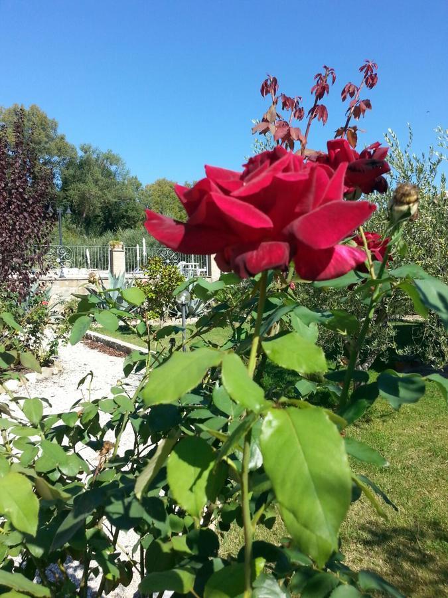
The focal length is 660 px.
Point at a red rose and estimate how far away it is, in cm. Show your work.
Location: (268, 218)
Edge pixels: (147, 216), (366, 218)
Span in the image = sqrt((366 - 147)**2 + (218 - 216)**2) = 219 px
True span ~ 11.2 cm
Depth = focal length * true span / span in the image = 660 * 11.2 / 219 = 33.8 cm
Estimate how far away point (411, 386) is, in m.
0.372
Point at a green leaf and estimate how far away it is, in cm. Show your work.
Location: (308, 476)
Edge pixels: (291, 407), (325, 561)
Span in the image = sqrt((325 - 291)**2 + (561 - 407)**2) = 158 px
True span ~ 7.5 cm
Depth = focal length * true span / span in the image = 660 * 7.5 / 158 = 31.3 cm
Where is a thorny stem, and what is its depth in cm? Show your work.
Location: (363, 330)
Edge pixels: (339, 406), (395, 226)
Span in the image = sqrt((395 - 339)**2 + (406 - 226)**2) = 189 px
True span ~ 10.9 cm
Depth = focal length * true span / span in the image = 660 * 10.9 / 189 = 38.1 cm
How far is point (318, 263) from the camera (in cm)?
34.5
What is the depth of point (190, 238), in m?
0.348
